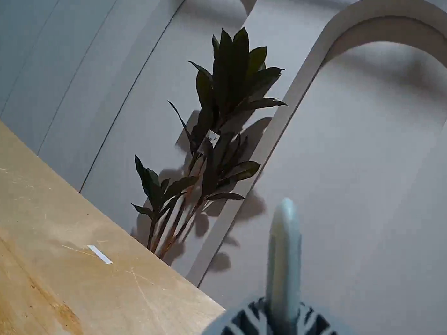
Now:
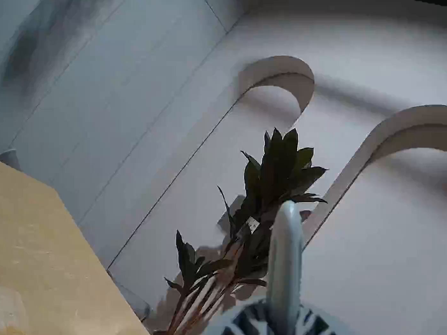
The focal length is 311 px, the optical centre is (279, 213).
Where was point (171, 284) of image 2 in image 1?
[139, 210]
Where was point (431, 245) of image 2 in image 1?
[392, 139]
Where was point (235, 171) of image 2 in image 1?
[186, 83]
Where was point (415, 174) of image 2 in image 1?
[372, 70]
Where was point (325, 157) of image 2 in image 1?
[279, 58]
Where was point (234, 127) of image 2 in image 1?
[178, 37]
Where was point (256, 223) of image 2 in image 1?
[216, 136]
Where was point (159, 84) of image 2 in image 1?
[90, 4]
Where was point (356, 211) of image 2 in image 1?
[317, 113]
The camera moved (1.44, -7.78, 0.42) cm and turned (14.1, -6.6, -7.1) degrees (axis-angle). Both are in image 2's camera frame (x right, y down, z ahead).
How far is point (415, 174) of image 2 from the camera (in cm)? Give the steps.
In image 1: (372, 70)
Lens distortion: too large to triangulate
Estimated depth ≈ 178.6 cm
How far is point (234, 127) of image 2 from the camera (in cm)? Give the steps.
In image 1: (178, 37)
Lens distortion: too large to triangulate
Estimated depth ≈ 247.9 cm
